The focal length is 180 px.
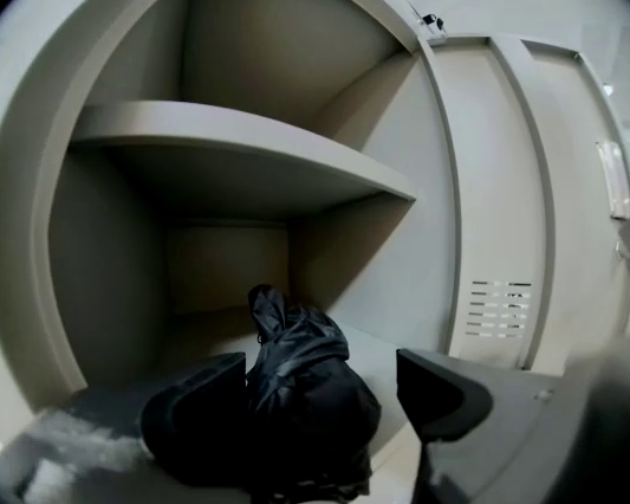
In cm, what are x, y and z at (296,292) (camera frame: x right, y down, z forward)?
(-5.0, 10.7, 45.7)

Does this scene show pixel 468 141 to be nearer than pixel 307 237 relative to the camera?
Yes

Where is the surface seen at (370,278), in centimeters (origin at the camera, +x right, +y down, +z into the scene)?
(8.3, 4.0, 25.7)

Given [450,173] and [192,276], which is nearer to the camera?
[450,173]

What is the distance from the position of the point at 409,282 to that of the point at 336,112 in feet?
1.139

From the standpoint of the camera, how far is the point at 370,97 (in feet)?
0.776

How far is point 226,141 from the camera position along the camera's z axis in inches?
3.41

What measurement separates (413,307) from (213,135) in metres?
0.250

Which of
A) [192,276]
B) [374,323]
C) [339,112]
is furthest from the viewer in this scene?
[192,276]

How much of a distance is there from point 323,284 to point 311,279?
44 mm

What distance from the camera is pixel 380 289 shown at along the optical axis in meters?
0.242

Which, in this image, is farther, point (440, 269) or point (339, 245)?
point (339, 245)

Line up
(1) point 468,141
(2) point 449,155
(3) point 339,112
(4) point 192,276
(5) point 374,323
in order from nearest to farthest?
(1) point 468,141 < (2) point 449,155 < (5) point 374,323 < (3) point 339,112 < (4) point 192,276

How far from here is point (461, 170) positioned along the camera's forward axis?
13.6cm

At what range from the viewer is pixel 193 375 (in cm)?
5.3

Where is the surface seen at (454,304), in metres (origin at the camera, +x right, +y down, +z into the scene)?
(0.140, 0.052, 0.148)

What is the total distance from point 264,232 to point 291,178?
0.990 feet

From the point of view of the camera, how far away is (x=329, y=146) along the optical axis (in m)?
0.117

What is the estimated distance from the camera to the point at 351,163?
0.131 meters

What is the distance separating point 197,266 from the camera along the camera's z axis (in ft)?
1.181

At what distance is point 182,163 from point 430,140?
25.1 cm

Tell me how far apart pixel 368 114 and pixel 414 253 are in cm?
23.5

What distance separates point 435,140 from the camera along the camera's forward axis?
166 millimetres
